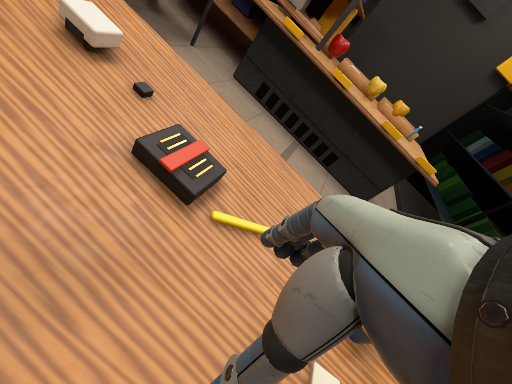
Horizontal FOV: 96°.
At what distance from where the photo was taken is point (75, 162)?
0.396 metres

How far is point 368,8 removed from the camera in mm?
3602

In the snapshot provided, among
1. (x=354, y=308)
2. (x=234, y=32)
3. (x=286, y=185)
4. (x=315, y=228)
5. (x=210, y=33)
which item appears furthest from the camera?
(x=234, y=32)

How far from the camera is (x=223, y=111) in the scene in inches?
30.61

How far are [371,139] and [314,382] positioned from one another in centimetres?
283.7

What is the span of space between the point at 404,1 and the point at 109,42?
5983mm

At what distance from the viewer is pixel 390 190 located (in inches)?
176.75

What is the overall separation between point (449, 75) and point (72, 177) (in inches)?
252.67

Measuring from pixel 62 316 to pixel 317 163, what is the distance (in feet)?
10.210

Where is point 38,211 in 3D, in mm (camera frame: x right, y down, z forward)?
(-308, 28, 327)

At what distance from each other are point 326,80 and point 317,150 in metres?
0.839

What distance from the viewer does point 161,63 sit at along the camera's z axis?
71.9 centimetres

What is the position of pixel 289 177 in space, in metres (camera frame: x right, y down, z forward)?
(0.115, -0.050, 0.790)

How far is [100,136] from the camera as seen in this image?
1.482 ft

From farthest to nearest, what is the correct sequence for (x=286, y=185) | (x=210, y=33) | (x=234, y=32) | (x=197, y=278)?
(x=234, y=32)
(x=210, y=33)
(x=286, y=185)
(x=197, y=278)

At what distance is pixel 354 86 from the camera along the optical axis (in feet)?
9.269

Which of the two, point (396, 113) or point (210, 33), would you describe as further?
point (210, 33)

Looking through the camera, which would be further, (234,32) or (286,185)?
(234,32)

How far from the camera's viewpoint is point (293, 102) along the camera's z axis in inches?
114.54

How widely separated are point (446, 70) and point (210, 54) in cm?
472.6

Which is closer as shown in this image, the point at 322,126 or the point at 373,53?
the point at 322,126

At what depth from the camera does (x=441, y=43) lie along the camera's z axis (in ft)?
14.700

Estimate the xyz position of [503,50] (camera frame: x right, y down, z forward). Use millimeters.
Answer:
(4501, -2573, 4202)
